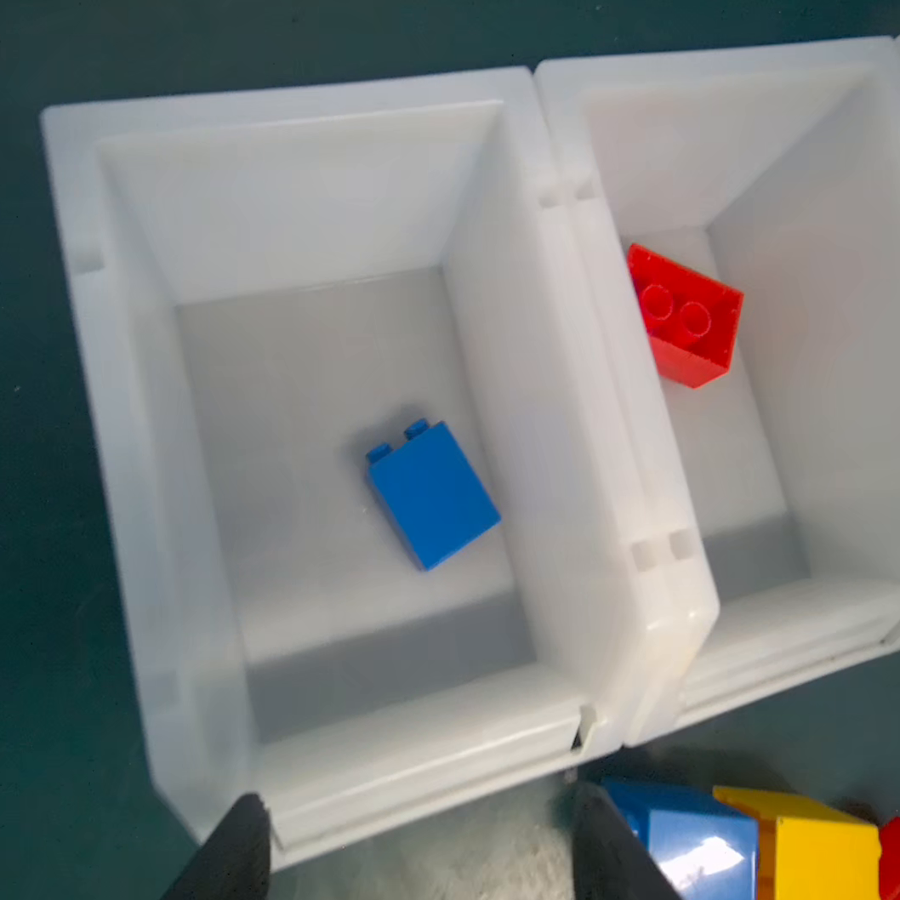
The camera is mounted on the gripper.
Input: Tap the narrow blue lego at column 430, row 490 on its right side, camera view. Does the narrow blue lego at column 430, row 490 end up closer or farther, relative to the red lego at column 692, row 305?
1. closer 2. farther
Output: 2
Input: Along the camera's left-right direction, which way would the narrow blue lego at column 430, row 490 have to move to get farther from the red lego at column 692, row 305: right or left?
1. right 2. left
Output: 2
